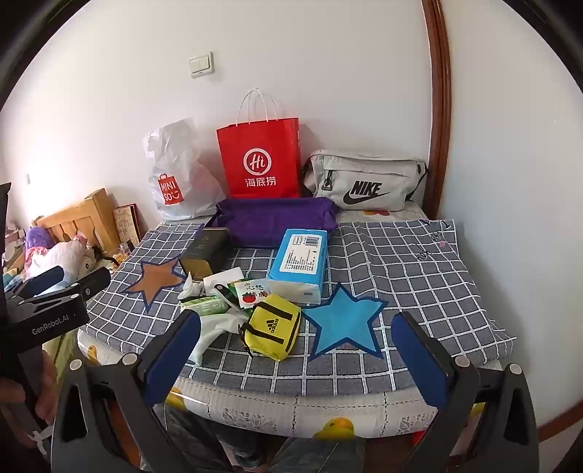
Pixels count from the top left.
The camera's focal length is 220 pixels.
How far is the blue star near (343, 320) away from the purple fabric bin near (277, 220)? Report lengths in centimeters. Leave out the unit.
=> 36.5
What's the distance from my viewpoint to the blue star near (343, 320)? Report lengths in centimeters. Leave out the unit.
=> 35.5
Work out how far the blue tissue pack near (299, 262) is from the camera's viewpoint. Report lengths in centimeters. Leave out the unit.
=> 40.3
How far away does the tomato snack packet near (251, 293) sit from the point where this was shot? Report lengths in centimeters. Leave out the unit.
=> 38.2
How far off is the blue tissue pack near (299, 262) from the tomato snack packet near (251, 293)? Report lengths in centimeters. Leave out the unit.
=> 10.1
Depth check: which is nearer the camera, pixel (324, 377) or pixel (164, 290)?
=> pixel (324, 377)
How far does the camera sit from the purple fabric bin near (277, 220)? Report lengths in centimeters. Leave out the unit.
=> 63.2
Which is closer to where the photo was taken from, pixel (277, 396) or pixel (195, 268)?
=> pixel (277, 396)
